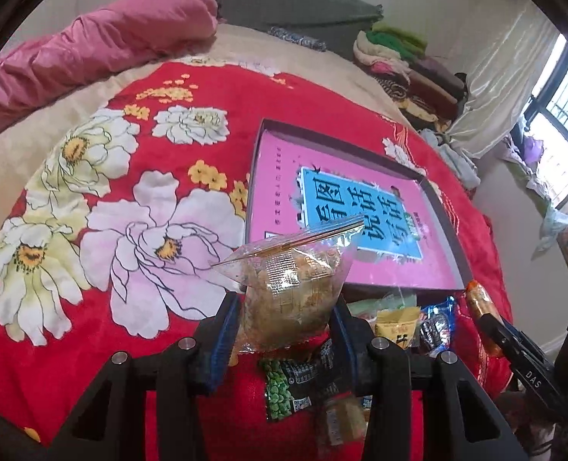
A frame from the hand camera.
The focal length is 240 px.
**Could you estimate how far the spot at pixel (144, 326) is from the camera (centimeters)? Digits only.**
13

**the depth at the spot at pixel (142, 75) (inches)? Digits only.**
15

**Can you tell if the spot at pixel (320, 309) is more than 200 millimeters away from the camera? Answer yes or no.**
no

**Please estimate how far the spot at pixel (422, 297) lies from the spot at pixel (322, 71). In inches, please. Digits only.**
36

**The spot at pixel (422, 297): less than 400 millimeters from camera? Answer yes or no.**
yes

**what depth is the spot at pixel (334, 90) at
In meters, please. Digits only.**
0.62

